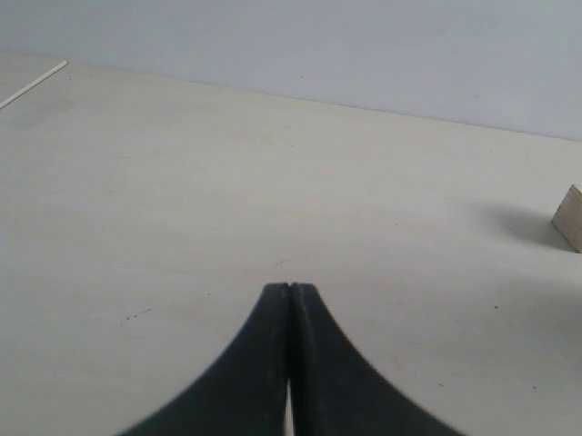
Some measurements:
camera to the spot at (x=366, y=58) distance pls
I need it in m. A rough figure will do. Estimated at 0.62 m.
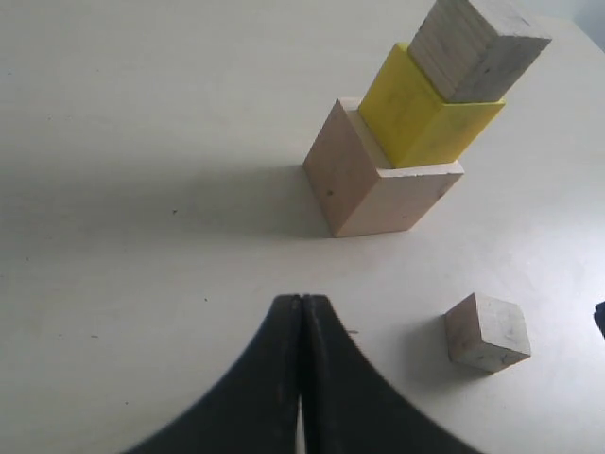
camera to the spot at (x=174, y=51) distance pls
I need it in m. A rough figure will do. Estimated at 0.44 m.
